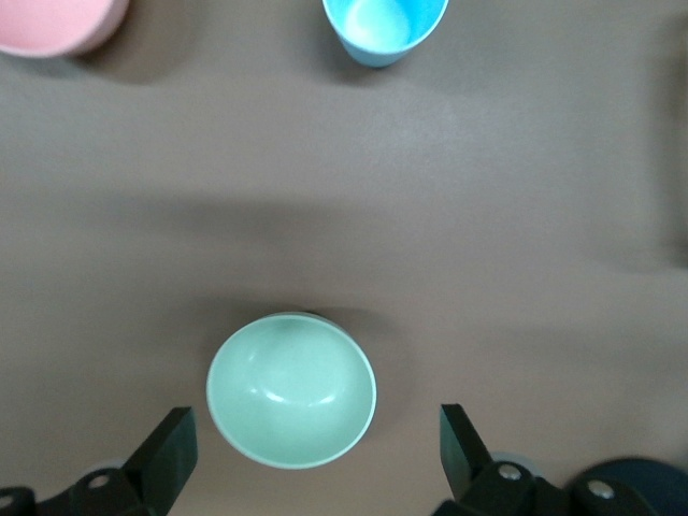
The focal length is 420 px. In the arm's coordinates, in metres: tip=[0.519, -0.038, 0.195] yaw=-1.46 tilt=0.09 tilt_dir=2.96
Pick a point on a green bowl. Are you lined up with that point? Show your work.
Green bowl: pixel (292, 392)
Going straight down, the gripper lands at: (337, 282)
Gap right in the image ≈ -0.043 m
Gap up in the image ≈ -0.104 m
Image right, in the arm's axes = (cos(yaw), sin(yaw)) = (cos(-1.46), sin(-1.46)) = (0.111, -0.994)
Image up, in the arm's axes = (-sin(yaw), cos(yaw)) = (0.994, 0.111)
Move = gap right × image right + gap up × image up = -0.043 × (0.111, -0.994) + (-0.104) × (0.994, 0.111) = (-0.108, 0.031) m
New position = tip + move = (0.519, -0.038) + (-0.108, 0.031) = (0.411, -0.007) m
Distance to move = √((-0.108)² + 0.031²) = 0.112 m
Lined up (within 0.02 m)? 0.112 ≥ 0.02, so no
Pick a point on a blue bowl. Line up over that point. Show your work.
Blue bowl: pixel (378, 31)
Going straight down, the gripper lands at: (337, 282)
Gap right in the image ≈ 0.035 m
Gap up in the image ≈ 0.195 m
Image right, in the arm's axes = (cos(yaw), sin(yaw)) = (cos(-1.46), sin(-1.46)) = (0.111, -0.994)
Image up, in the arm's axes = (-sin(yaw), cos(yaw)) = (0.994, 0.111)
Move = gap right × image right + gap up × image up = 0.035 × (0.111, -0.994) + 0.195 × (0.994, 0.111) = (0.198, -0.013) m
New position = tip + move = (0.519, -0.038) + (0.198, -0.013) = (0.717, -0.051) m
Distance to move = √(0.198² + (-0.013)²) = 0.198 m
Lined up before moving (within 0.02 m)? 0.198 ≥ 0.02, so no
